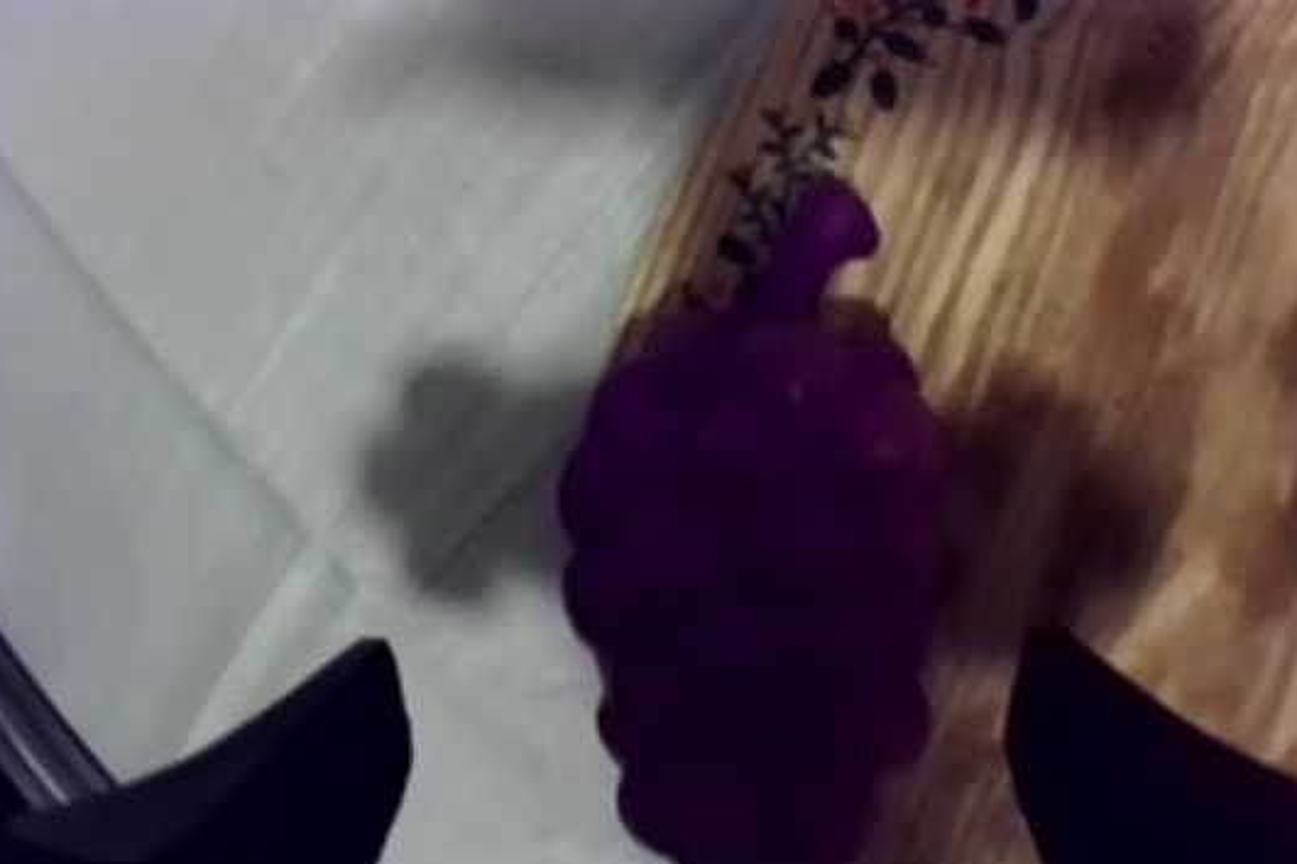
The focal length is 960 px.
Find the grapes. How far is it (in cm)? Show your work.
Position in the image: (752, 527)
Endpoints: (570, 557), (942, 545)
Size in pixels = sqrt((942 - 570)^2 + (557 - 545)^2) = 372 px
Actual size ≈ 5.6 cm
Depth = focal length * actual size / size in pixels = 960 * 5.6 / 372 = 14.5 cm
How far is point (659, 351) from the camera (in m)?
0.141
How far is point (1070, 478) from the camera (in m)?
0.176
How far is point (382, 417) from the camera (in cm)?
19.6
